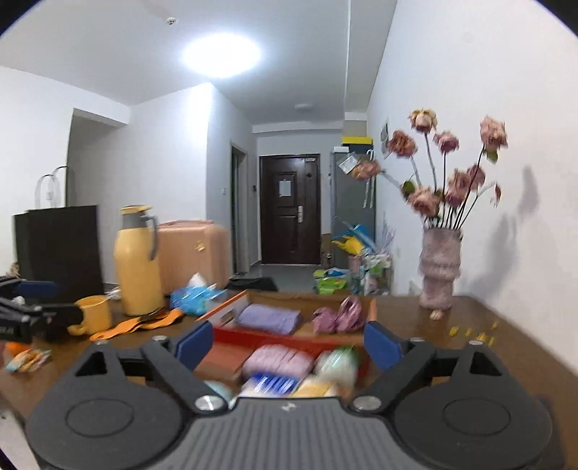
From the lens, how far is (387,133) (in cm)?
215.6

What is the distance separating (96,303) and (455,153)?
4.565 feet

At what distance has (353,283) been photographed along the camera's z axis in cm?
286.3

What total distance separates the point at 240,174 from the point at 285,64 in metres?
2.167

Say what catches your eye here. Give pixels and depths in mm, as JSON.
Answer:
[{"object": "orange box", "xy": [231, 307], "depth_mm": 624}, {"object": "blue-white pack", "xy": [271, 383], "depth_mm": 375}, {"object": "folded purple cloth", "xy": [269, 318], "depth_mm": 628}, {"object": "yellow thermos", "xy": [137, 260], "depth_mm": 668}]

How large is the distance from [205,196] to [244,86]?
1584 mm

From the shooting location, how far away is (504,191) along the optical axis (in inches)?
23.51

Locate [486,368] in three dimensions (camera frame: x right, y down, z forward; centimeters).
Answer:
(6.4, 3.5, 6.6)

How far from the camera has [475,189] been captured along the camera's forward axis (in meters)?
0.576

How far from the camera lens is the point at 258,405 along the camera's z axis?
0.172ft

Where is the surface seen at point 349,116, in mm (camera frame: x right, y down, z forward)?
(890, -2187, 3570)

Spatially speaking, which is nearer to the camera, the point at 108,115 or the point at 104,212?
the point at 108,115

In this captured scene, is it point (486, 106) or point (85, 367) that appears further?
point (486, 106)

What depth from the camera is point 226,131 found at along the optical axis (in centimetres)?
345.5

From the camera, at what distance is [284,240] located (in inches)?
203.55

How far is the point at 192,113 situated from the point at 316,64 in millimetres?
1614

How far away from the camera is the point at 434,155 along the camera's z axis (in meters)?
1.172
